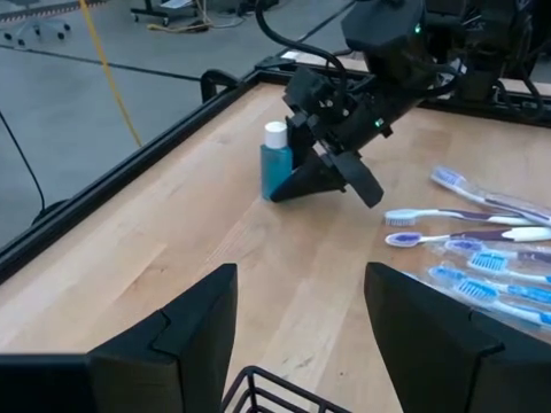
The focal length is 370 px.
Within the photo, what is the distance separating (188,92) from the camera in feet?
9.37

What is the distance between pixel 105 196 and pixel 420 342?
0.42 m

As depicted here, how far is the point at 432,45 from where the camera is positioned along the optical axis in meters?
0.35

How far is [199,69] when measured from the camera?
321.6 cm

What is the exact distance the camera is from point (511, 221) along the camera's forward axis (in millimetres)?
382

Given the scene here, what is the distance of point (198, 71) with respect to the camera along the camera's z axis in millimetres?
3168

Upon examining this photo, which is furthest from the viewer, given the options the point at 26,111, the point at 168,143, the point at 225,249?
the point at 26,111

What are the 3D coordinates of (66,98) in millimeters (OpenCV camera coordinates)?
(-1638, -848, 2848)

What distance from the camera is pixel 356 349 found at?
0.937ft

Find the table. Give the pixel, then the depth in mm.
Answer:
(204, 230), 393 mm

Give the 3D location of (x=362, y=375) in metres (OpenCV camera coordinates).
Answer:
(0.063, 0.123, 0.270)

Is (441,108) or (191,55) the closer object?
(441,108)

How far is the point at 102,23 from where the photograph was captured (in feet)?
14.93

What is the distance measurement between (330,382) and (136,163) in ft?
1.13

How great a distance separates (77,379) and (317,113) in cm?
34.5

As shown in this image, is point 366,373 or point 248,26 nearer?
point 366,373

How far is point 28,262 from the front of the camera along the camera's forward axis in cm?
35.9

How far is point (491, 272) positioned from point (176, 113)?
2515mm
